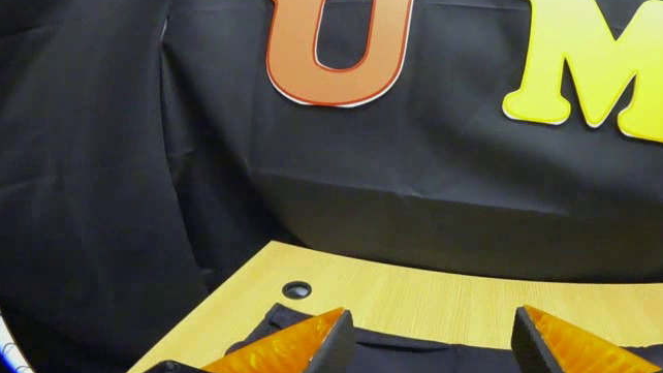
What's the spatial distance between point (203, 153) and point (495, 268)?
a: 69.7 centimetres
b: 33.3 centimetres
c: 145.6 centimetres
a

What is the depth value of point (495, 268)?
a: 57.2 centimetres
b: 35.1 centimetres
a

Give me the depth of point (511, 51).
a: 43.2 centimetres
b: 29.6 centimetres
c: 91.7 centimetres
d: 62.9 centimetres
a

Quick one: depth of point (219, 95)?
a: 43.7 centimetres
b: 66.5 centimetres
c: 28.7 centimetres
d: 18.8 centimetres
b

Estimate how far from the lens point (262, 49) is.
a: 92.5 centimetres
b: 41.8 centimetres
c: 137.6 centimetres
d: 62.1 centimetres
d

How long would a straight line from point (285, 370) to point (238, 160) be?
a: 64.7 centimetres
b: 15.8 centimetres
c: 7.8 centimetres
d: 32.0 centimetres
a

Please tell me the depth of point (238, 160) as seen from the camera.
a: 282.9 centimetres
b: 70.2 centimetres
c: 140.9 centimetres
b

